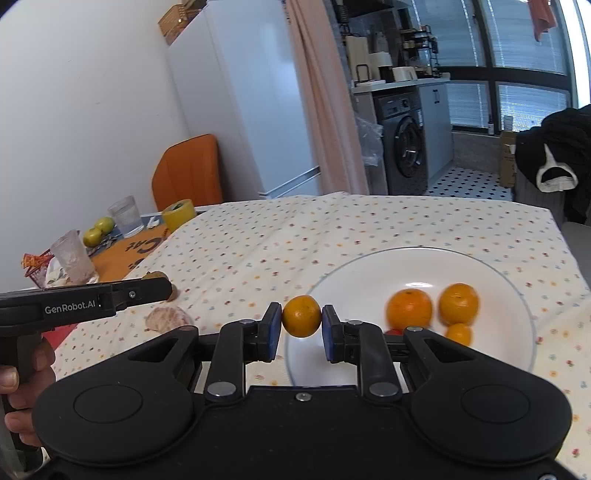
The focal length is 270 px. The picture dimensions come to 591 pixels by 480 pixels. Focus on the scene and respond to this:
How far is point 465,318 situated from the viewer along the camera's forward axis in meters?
0.196

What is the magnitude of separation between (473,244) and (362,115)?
1.354 metres

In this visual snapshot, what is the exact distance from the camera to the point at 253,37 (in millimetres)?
843

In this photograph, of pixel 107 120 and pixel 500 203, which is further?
pixel 107 120

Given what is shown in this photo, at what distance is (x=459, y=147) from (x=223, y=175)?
2.198 metres

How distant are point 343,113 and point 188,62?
756mm

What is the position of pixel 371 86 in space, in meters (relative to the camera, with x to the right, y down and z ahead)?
(0.374, -0.874, 1.314)

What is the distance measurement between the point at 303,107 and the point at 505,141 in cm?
177.3

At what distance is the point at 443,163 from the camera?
7.105ft

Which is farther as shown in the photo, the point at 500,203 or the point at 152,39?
the point at 152,39

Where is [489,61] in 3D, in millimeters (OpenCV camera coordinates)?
(1621, -1597, 1580)

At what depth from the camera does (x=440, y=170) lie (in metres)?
2.155

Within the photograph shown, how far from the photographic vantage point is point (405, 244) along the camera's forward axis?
0.343 metres

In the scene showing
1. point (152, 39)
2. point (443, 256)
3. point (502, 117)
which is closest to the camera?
point (443, 256)

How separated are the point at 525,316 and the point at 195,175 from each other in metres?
1.252

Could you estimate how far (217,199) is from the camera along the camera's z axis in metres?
1.087

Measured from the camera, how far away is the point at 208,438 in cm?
4.0

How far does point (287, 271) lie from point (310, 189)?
3.066ft

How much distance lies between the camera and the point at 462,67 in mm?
1819

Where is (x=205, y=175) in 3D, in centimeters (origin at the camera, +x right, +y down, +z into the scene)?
(-40.9, -28.9, 107.6)

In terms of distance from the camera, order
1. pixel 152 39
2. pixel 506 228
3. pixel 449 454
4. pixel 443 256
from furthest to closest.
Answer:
pixel 152 39
pixel 506 228
pixel 443 256
pixel 449 454

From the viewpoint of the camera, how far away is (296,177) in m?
1.171

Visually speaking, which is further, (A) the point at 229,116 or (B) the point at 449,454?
(A) the point at 229,116
